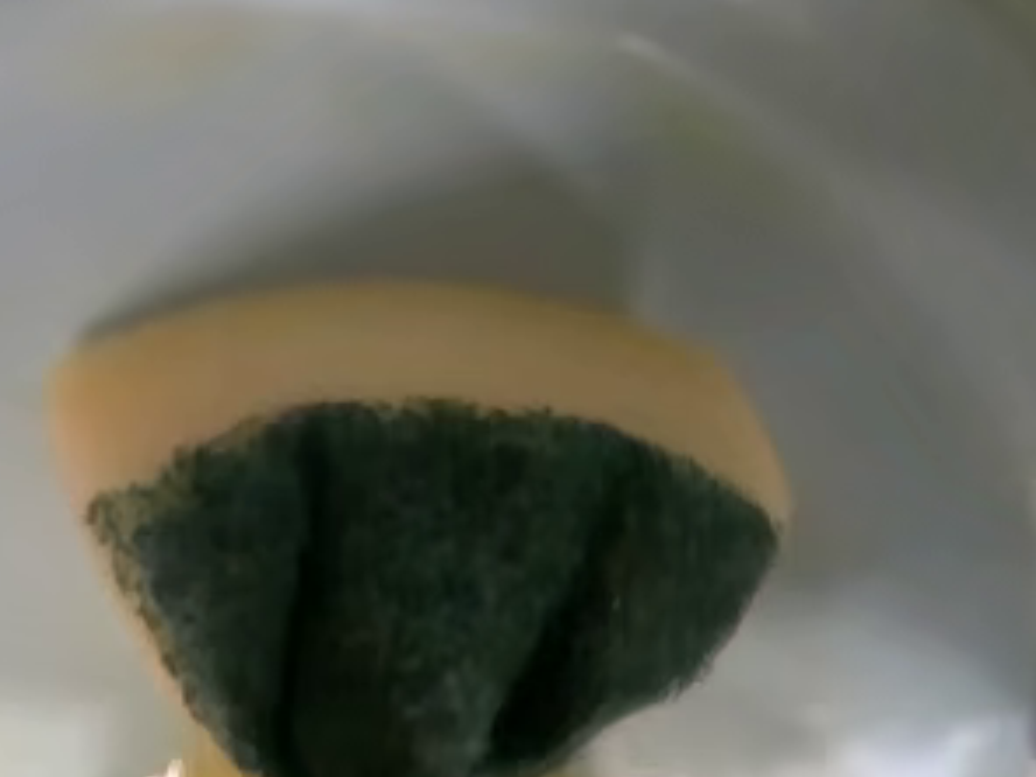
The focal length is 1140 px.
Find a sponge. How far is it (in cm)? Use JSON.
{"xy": [428, 491], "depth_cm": 7.6}
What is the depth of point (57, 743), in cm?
10.9
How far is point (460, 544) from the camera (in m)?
0.077
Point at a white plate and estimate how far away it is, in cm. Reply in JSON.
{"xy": [103, 64], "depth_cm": 9.3}
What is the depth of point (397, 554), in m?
0.078
